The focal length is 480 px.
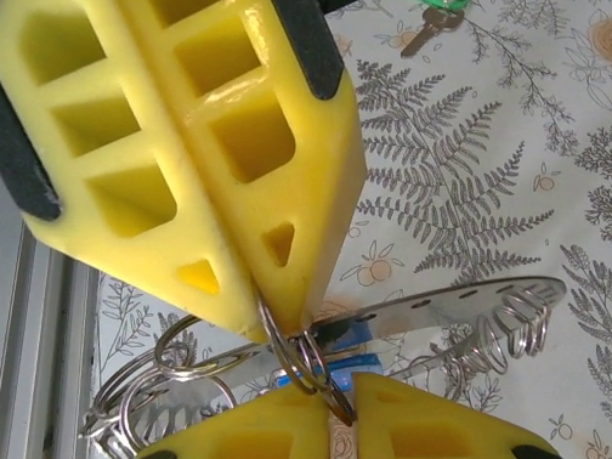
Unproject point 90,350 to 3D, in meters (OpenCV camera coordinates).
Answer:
(-0.109, 0.061, 0.248)

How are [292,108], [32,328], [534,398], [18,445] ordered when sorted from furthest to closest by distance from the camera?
[32,328]
[18,445]
[534,398]
[292,108]

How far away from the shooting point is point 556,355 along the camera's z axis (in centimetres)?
20.7

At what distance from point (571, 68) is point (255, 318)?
27.9 centimetres

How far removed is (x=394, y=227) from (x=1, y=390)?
0.684 ft

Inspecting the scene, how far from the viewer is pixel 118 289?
9.89 inches

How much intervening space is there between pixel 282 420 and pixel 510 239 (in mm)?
192

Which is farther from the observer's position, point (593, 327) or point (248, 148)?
point (593, 327)

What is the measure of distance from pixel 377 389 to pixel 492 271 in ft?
0.542

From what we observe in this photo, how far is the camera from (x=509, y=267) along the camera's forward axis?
22.6 cm

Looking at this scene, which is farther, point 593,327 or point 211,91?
point 593,327

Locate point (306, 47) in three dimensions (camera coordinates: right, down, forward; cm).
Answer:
(0.0, -2.5, 6.5)

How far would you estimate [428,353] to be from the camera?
21.6 centimetres

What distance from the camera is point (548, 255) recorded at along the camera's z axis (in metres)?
0.225

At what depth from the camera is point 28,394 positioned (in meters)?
0.238

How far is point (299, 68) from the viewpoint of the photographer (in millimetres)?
65

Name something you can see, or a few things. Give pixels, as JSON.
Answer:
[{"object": "keyring", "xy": [442, 307]}]

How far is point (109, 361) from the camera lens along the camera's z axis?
23.6 centimetres
